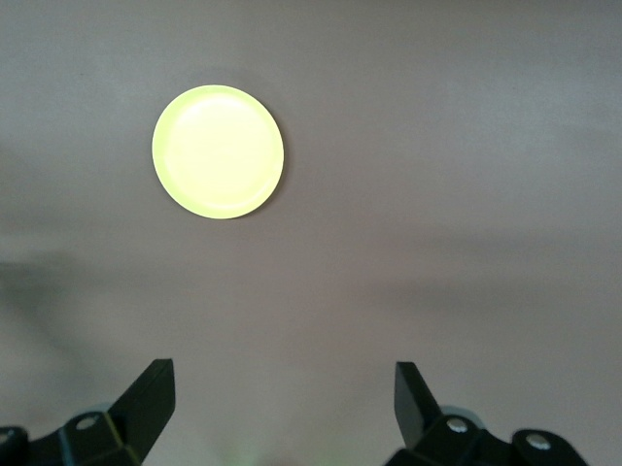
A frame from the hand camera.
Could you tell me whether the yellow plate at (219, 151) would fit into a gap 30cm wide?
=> yes
